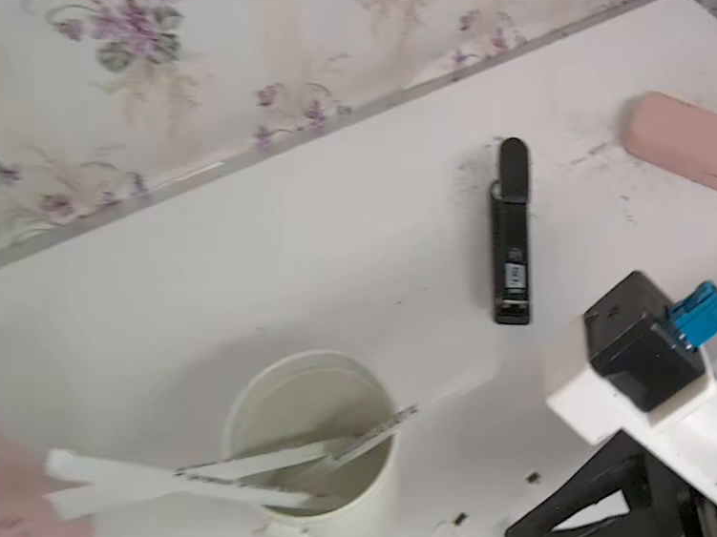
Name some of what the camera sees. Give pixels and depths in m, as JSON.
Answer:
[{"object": "storage container", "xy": [312, 457], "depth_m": 0.394}, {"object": "pink case", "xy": [711, 148], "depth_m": 0.584}]

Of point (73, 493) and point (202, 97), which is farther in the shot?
point (202, 97)

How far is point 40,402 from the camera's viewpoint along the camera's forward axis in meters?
0.519

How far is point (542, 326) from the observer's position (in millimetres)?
517

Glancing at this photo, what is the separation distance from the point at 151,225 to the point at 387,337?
22.6 centimetres

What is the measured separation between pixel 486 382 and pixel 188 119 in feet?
1.144

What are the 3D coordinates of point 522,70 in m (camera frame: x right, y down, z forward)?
(0.184, -0.201, 0.710)

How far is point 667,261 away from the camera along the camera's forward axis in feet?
1.786

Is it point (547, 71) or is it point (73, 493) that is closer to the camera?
point (73, 493)

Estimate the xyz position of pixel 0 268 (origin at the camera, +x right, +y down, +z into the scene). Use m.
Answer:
(-0.273, 0.007, 0.603)

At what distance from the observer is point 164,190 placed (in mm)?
653

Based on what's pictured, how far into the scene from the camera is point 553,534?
26.0 cm

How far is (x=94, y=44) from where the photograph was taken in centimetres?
57.4

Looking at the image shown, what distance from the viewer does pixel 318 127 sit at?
2.299 feet

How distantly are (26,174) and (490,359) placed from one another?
0.397m

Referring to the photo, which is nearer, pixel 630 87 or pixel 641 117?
pixel 641 117

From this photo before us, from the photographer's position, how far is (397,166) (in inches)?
25.04

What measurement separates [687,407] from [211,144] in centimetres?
55.5
